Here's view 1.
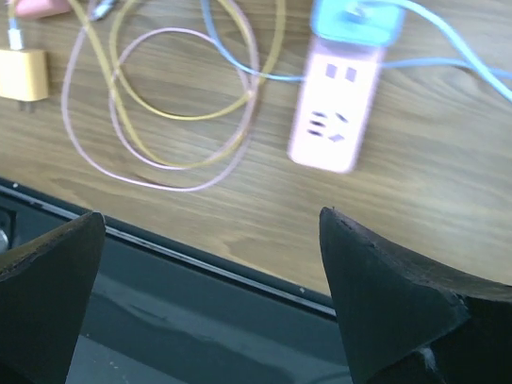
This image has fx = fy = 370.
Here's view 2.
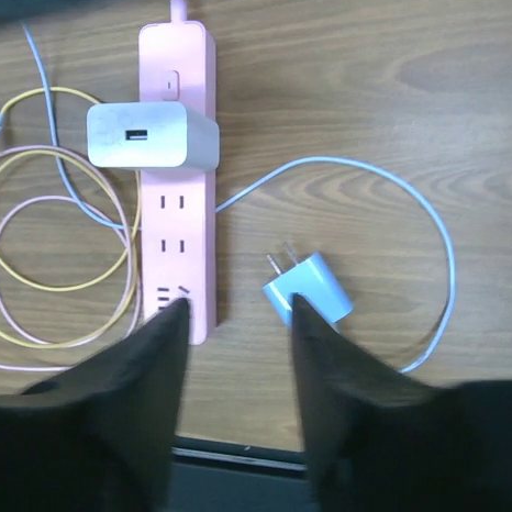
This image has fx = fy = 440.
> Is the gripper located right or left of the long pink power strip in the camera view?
right
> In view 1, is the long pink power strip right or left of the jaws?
right
